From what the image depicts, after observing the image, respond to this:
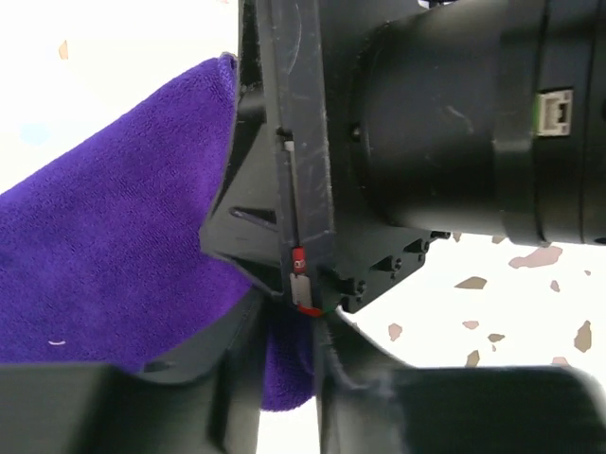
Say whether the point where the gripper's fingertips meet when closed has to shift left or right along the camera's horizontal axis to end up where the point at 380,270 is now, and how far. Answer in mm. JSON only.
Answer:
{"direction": "right", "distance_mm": 31}

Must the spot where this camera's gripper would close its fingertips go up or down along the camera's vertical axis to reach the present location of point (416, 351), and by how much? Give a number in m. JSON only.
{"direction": "down", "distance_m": 0.045}

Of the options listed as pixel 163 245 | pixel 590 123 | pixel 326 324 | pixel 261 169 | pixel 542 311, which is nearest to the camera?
pixel 590 123

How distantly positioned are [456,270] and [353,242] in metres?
0.122

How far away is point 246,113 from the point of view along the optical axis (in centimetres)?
11.8

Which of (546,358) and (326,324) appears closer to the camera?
(326,324)

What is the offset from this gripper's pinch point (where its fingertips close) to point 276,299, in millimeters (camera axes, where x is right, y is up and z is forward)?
(-3, 2, -27)

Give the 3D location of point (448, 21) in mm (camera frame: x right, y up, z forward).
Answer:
(30, 45, 78)

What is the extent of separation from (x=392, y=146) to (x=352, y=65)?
0.023 meters

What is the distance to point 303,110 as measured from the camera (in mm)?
88

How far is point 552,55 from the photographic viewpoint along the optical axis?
0.063 metres

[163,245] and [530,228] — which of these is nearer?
[530,228]

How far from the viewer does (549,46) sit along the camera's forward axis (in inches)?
2.50

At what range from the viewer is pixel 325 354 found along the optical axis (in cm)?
8.0

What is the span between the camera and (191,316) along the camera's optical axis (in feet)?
0.580

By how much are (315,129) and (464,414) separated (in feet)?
0.235

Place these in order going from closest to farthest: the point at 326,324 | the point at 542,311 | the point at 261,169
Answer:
1. the point at 326,324
2. the point at 261,169
3. the point at 542,311

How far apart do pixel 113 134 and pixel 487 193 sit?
157 millimetres

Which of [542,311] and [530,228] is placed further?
[542,311]

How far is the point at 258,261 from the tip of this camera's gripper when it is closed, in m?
0.021

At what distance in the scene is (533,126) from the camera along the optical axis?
66 mm

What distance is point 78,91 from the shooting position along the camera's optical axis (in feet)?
0.572

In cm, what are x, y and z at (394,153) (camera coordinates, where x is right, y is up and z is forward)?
(2.0, 1.8, 8.7)

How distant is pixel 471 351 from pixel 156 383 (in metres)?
0.217

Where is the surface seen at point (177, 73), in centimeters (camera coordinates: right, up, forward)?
(-6.3, 7.5, 17.5)

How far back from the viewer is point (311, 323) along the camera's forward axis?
0.327 feet

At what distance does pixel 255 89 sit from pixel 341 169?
40 mm
